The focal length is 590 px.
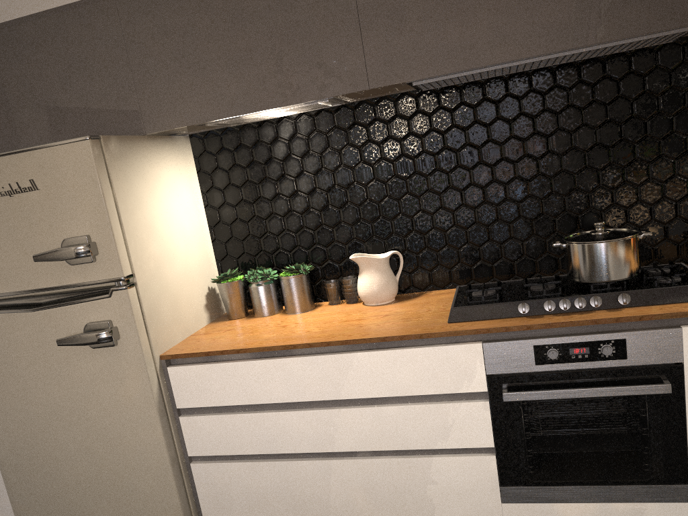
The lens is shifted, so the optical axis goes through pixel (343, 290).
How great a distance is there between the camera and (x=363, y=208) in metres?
2.54

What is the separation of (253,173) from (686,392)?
185 centimetres

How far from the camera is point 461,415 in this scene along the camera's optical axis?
202cm

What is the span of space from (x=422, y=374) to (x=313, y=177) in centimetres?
102

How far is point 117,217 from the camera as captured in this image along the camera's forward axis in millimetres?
2113

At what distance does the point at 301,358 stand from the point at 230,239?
85 cm

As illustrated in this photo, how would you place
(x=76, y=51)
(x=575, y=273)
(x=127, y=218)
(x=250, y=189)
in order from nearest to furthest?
(x=575, y=273) < (x=127, y=218) < (x=76, y=51) < (x=250, y=189)

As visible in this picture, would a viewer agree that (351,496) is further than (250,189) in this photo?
No

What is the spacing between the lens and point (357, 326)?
2.20 meters

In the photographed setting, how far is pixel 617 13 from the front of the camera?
1844mm

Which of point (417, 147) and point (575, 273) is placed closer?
point (575, 273)

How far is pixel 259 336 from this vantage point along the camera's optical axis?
2288 mm

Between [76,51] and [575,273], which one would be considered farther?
[76,51]

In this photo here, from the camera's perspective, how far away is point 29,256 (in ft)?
7.10

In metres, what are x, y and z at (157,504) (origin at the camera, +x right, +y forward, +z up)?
(-0.73, 2.32, -0.83)

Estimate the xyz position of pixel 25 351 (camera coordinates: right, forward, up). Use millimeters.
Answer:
(-1217, 2277, -231)

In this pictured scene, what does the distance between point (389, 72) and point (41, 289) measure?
4.84ft

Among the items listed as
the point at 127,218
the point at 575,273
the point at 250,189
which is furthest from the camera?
the point at 250,189

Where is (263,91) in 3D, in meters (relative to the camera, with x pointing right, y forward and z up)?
(-0.30, 2.17, 0.73)

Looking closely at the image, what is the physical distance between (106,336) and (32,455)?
2.34 feet

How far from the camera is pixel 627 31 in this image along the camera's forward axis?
6.07ft

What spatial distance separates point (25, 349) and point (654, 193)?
2.46 metres

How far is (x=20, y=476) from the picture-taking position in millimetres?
2456
